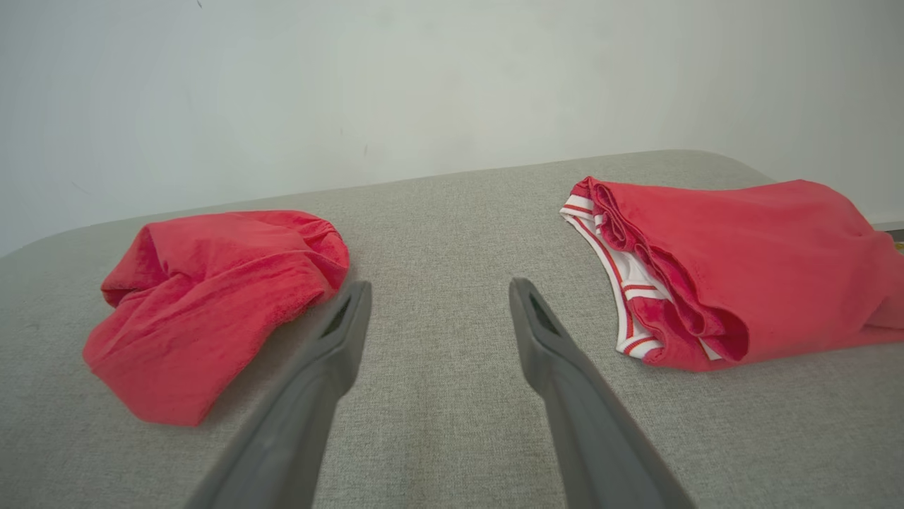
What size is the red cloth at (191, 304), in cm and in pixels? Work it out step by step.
Physical size ≈ 16.8 cm
Edges: (108, 385), (290, 210)
Size in pixels = √((290 - 108)² + (385 - 210)²) = 252 px
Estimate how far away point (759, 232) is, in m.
0.214
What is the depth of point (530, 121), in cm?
58.0
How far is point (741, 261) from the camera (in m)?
0.196
